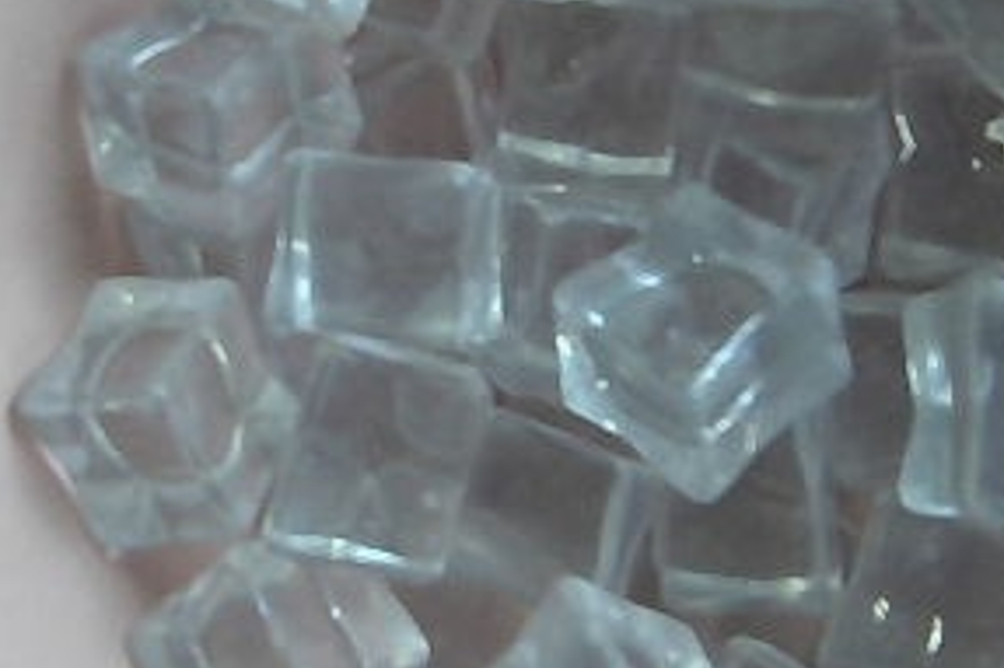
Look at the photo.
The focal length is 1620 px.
Q: Planning a pinch grasp on the ice @ (162, 410): how wide is it?
a: 1.3 cm b: 2.7 cm
A: b
